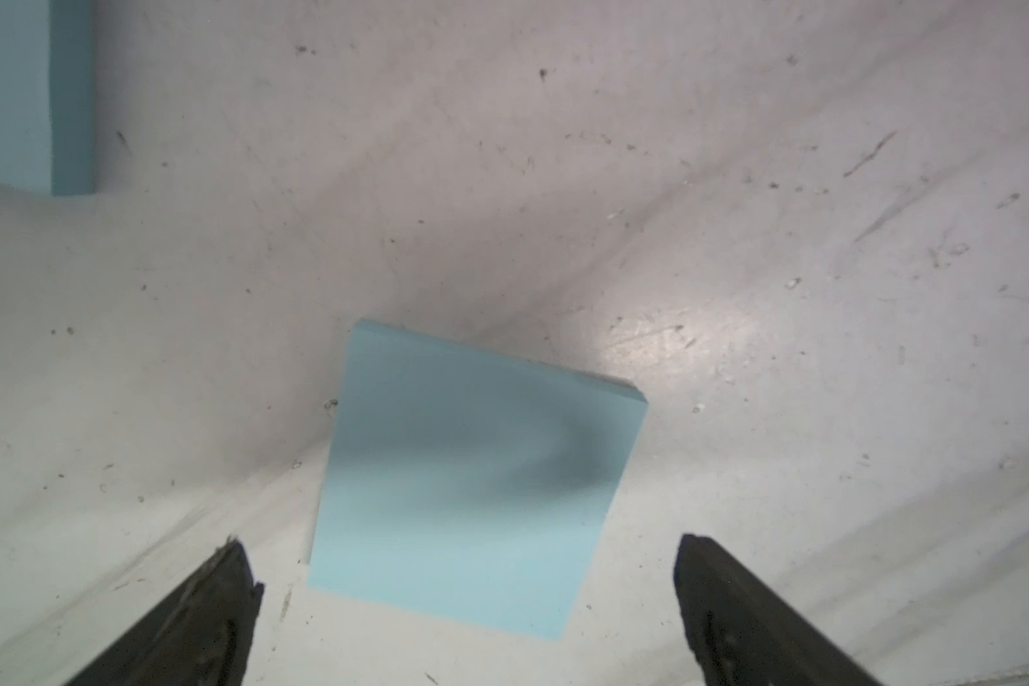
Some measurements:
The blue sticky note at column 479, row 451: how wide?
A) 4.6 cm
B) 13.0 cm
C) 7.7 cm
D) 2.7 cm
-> C)
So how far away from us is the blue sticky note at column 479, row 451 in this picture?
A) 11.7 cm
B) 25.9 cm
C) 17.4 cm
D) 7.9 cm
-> A)
